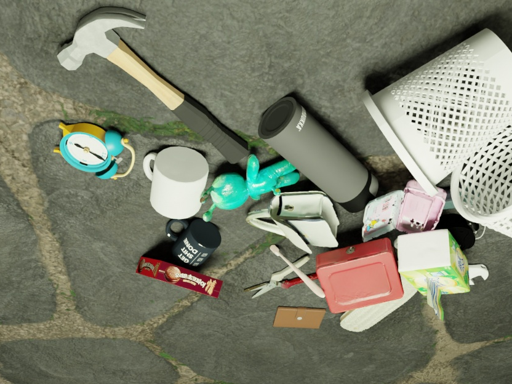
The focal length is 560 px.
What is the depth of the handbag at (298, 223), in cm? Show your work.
Edge pixels: (261, 209), (335, 247)
Real size across the view ≈ 15.9 cm
Size in the image = sqrt((335 - 261)^2 + (247 - 209)^2) = 83 px
Depth = focal length * real size / size in the image = 560 * 15.9 / 83 = 107.3 cm
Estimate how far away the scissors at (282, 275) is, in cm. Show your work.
Edge pixels: (252, 295), (316, 274)
Real size across the view ≈ 15.2 cm
Size in the image = sqrt((316 - 252)^2 + (295 - 274)^2) = 67 px
Depth = focal length * real size / size in the image = 560 * 15.2 / 67 = 127.0 cm
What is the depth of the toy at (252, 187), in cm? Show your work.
Edge pixels: (201, 200), (292, 164)
Real size across the view ≈ 17.5 cm
Size in the image = sqrt((292 - 201)^2 + (200 - 164)^2) = 98 px
Depth = focal length * real size / size in the image = 560 * 17.5 / 98 = 100.0 cm
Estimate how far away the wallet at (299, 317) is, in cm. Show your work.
Edge pixels: (274, 316), (323, 318)
Real size across the view ≈ 12.2 cm
Size in the image = sqrt((323 - 274)^2 + (318 - 316)^2) = 49 px
Depth = focal length * real size / size in the image = 560 * 12.2 / 49 = 139.4 cm
